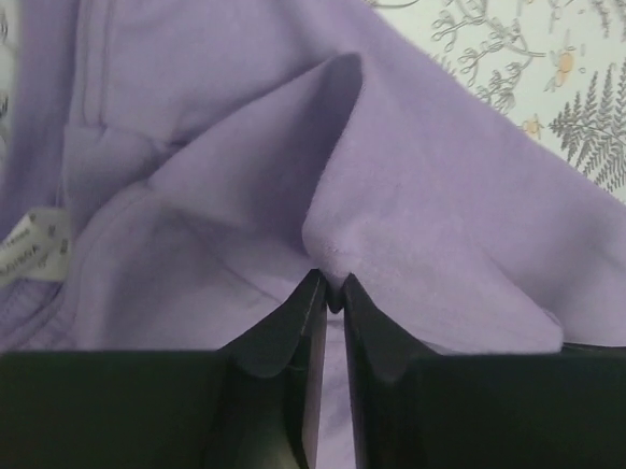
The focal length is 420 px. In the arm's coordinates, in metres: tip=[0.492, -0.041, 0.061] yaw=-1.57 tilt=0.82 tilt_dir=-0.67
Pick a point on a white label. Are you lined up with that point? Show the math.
White label: at (34, 252)
Spot straight below the gripper: (293, 258)
Offset right in the picture ≈ -0.086 m
Offset up in the picture ≈ 0.014 m
Picture right, in the arm's axes = (cos(yaw), sin(yaw)) = (cos(-1.57), sin(-1.57)) = (0.001, -1.000)
Picture up, in the arm's axes = (-sin(yaw), cos(yaw)) = (1.000, 0.001)
Move = offset right × picture right + offset up × picture up = -0.086 × (0.001, -1.000) + 0.014 × (1.000, 0.001) = (0.014, 0.086) m
New position = tip + move = (0.492, -0.041) + (0.014, 0.086) = (0.506, 0.045) m
Distance to move = √(0.014² + 0.086²) = 0.087 m
Lined up (within 0.02 m)? 0.087 ≥ 0.02, so no
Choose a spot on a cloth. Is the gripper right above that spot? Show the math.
Cloth: at (230, 134)
Spot straight below the gripper: (293, 258)
Offset right in the picture ≈ -0.025 m
Offset up in the picture ≈ 0.050 m
Picture right, in the arm's axes = (cos(yaw), sin(yaw)) = (cos(-1.57), sin(-1.57)) = (0.001, -1.000)
Picture up, in the arm's axes = (-sin(yaw), cos(yaw)) = (1.000, 0.001)
Move = offset right × picture right + offset up × picture up = -0.025 × (0.001, -1.000) + 0.050 × (1.000, 0.001) = (0.050, 0.025) m
New position = tip + move = (0.492, -0.041) + (0.050, 0.025) = (0.542, -0.016) m
Distance to move = √(0.050² + 0.025²) = 0.056 m
Lined up (within 0.02 m)? 0.056 ≥ 0.02, so no
